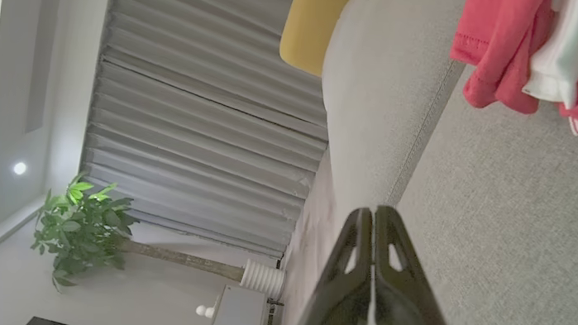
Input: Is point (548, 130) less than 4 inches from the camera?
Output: no
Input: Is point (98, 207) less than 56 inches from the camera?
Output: no
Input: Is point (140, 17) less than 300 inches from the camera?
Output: yes
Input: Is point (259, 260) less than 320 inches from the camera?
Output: yes
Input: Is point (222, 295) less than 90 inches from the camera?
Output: no
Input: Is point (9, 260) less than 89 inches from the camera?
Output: no
